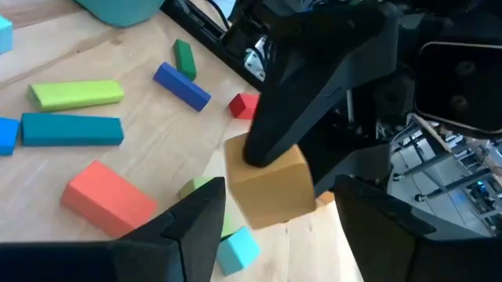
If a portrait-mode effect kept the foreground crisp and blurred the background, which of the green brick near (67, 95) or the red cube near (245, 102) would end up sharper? the green brick
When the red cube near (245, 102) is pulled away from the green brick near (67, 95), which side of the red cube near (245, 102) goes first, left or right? right
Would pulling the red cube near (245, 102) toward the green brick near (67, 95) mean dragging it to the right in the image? no
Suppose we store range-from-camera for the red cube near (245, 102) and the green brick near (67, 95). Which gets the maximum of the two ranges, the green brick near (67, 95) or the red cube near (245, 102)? the red cube
